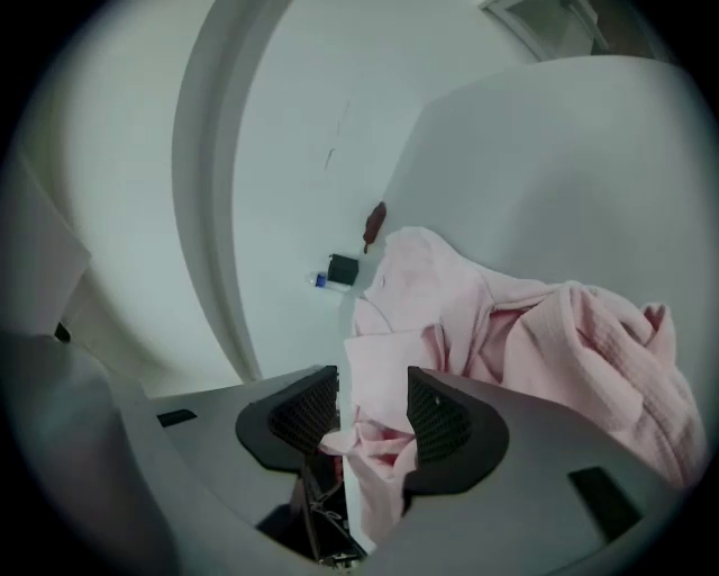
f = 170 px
**Need the camera-distance difference: point (256, 239) minus point (347, 394).**
Roughly 12.2 centimetres.

**Tell me if point (433, 352) is nearer to the camera than 29 centimetres. Return a boolean.**
True

**How far is point (465, 232) from me, looking through this camera?**
The camera is 21.0 centimetres from point (465, 232).

